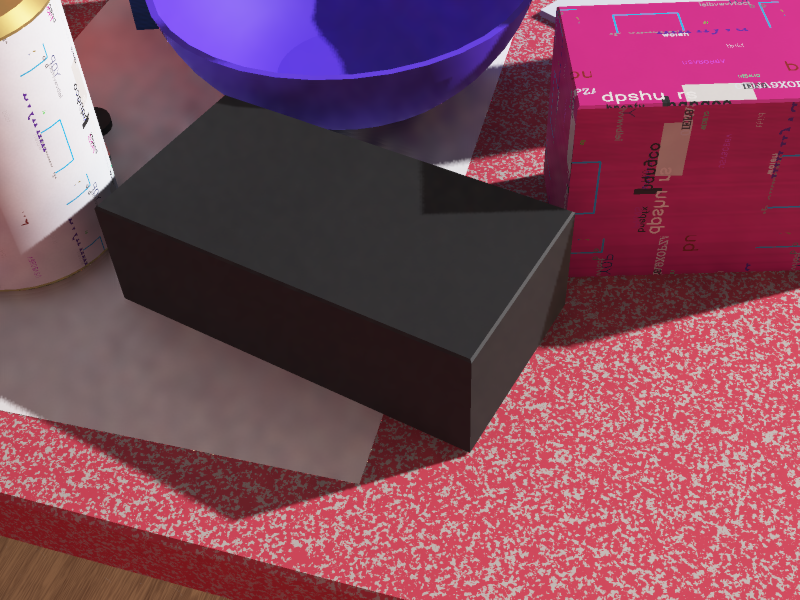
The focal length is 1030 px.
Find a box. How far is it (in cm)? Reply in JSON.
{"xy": [344, 263], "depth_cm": 33.3}
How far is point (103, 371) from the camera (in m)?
0.367
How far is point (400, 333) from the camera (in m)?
0.312
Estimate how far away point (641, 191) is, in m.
0.359
